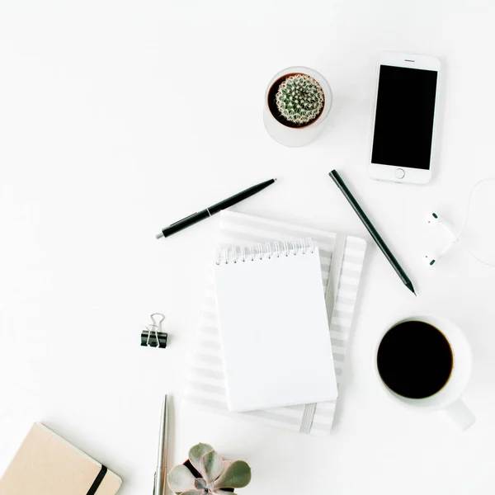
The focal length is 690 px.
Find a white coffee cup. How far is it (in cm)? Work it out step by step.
Location: (454, 381)
Edge pixels: (422, 316), (462, 430)
Apparent size = √((462 − 422)² + (430 − 316)²) = 121 px
True size ≈ 11.5 cm
Depth = focal length × true size / apparent size = 690 × 11.5 / 121 = 65.6 cm
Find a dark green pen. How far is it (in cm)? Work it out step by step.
Location: (371, 229)
Edge pixels: (332, 172), (414, 294)
Apparent size = √((414 − 332)² + (294 − 172)²) = 147 px
True size ≈ 15.3 cm
Depth = focal length × true size / apparent size = 690 × 15.3 / 147 = 71.8 cm
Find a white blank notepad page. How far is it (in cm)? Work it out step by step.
Location: (274, 332)
Edge pixels: (266, 256), (282, 404)
Apparent size = √((282 − 266)² + (404 − 256)²) = 149 px
True size ≈ 15.0 cm
Depth = focal length × true size / apparent size = 690 × 15.0 / 149 = 69.5 cm
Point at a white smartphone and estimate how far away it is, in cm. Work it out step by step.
Location: (404, 118)
Edge pixels: (398, 181), (409, 54)
Apparent size = √((409 − 398)² + (181 − 54)²) = 127 px
True size ≈ 13.3 cm
Depth = focal length × true size / apparent size = 690 × 13.3 / 127 = 72.3 cm
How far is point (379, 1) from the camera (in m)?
0.72
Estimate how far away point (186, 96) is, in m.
0.72
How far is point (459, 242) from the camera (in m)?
0.72
